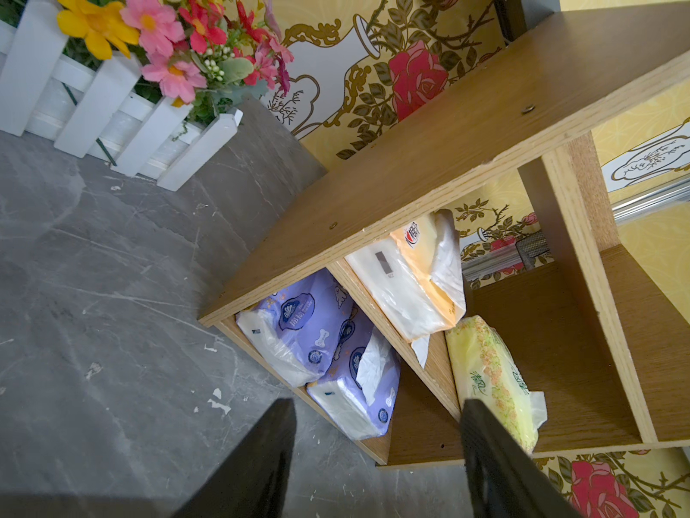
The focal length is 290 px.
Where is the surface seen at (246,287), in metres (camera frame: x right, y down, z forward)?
(-0.087, 0.024, 0.272)

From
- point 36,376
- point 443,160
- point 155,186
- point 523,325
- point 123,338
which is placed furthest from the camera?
point 523,325

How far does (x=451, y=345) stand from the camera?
0.315m

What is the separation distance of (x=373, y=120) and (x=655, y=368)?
53.2cm

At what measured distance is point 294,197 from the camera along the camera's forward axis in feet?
1.612

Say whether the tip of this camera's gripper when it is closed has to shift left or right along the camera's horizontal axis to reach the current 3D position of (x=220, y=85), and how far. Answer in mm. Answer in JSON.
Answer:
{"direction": "left", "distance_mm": 100}

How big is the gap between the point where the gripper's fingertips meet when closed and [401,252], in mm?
125

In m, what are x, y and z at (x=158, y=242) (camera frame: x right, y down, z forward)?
(-0.178, -0.016, 0.299)

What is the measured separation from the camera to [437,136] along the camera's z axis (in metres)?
0.236

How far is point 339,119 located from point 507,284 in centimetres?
42.2

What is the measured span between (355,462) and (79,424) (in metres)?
0.299

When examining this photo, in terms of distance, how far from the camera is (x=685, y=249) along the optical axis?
575 mm

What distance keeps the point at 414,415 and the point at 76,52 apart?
0.500m

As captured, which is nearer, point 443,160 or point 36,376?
point 443,160

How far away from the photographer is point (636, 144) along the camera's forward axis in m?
0.564

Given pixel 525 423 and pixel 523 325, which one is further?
pixel 523 325

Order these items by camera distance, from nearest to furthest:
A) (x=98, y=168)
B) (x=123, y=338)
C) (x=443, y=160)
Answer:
(x=443, y=160) < (x=123, y=338) < (x=98, y=168)

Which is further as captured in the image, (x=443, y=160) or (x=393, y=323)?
(x=393, y=323)

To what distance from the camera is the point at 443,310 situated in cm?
22.3

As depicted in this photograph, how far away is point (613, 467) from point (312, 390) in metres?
0.627

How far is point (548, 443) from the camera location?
0.297m

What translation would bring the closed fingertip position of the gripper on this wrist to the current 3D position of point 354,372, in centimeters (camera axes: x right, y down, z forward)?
(0.2, 6.9, 22.7)

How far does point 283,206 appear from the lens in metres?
0.461

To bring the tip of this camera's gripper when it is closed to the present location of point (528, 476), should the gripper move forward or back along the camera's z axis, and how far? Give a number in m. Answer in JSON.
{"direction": "back", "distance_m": 0.036}

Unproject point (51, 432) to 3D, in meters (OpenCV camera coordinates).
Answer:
(-0.186, 0.103, 0.208)

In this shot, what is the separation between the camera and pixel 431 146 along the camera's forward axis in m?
0.228

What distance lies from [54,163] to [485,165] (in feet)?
1.082
